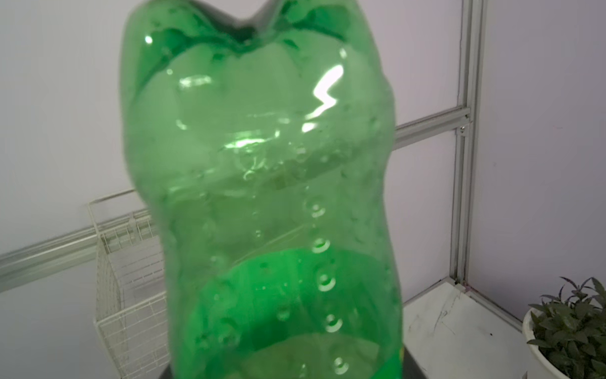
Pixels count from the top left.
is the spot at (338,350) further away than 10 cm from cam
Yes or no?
no
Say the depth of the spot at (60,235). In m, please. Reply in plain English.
The distance between the lens and the spot at (60,235) is 0.421 m.
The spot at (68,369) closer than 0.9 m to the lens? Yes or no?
yes
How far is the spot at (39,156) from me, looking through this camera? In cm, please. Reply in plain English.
The range from the camera to the spot at (39,156) is 38.2 cm.
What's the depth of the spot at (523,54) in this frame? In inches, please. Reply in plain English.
From where the picture was taken, the spot at (523,54) is about 23.7 in away.
